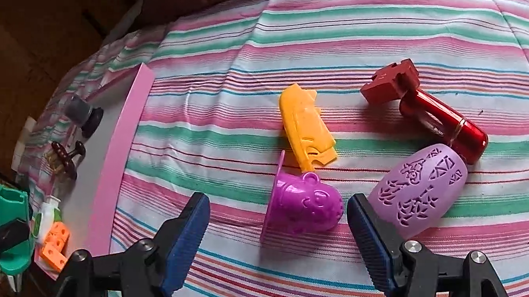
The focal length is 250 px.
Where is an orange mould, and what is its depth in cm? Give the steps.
Position in the image: (307, 127)
Edges: (285, 134), (322, 119)
Span in pixels = sqrt((322 - 285)**2 + (134 - 119)**2) = 40 px
Real span ~ 2.8 cm
Distance from the camera = focal length * real span / span in pixels = 250 * 2.8 / 40 = 17.5 cm
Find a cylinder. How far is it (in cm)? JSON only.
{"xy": [430, 112], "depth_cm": 14.2}
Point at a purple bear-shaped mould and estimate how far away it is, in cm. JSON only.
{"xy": [303, 207], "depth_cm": 12.4}
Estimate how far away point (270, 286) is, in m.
0.134
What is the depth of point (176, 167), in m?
0.212
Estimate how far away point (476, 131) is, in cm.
11.9
